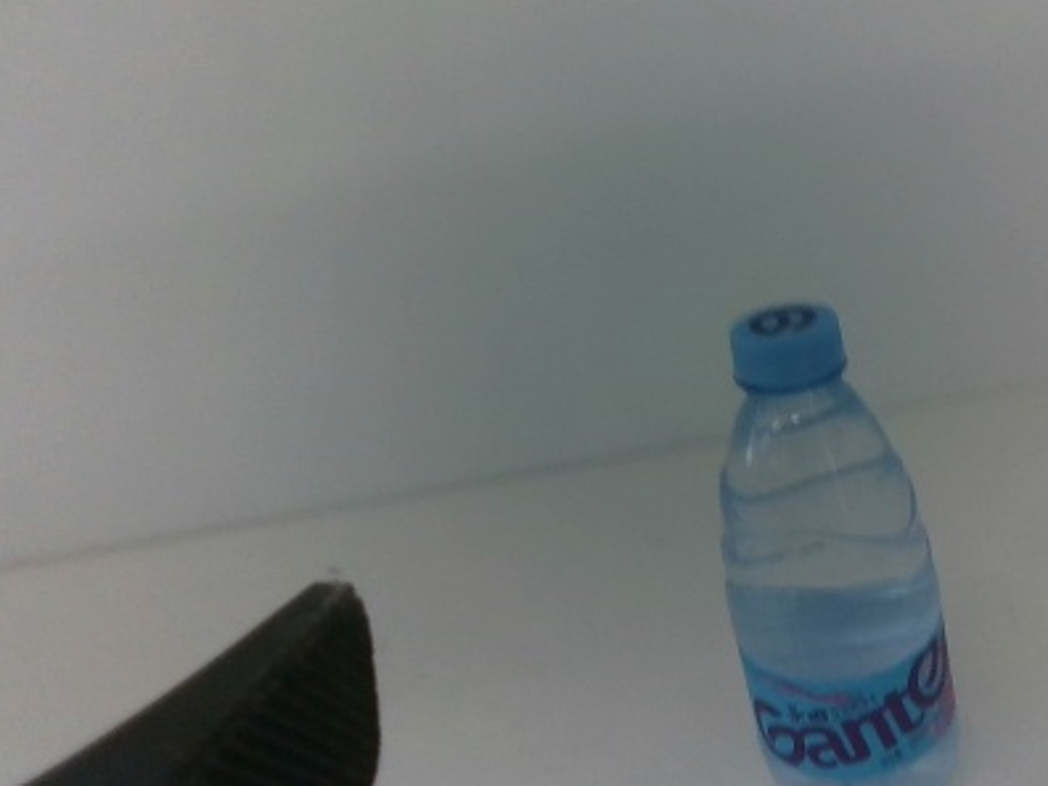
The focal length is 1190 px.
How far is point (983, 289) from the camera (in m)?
0.61
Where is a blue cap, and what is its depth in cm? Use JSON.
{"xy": [787, 342], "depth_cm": 32.2}
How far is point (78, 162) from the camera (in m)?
0.58
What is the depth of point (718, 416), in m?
0.64
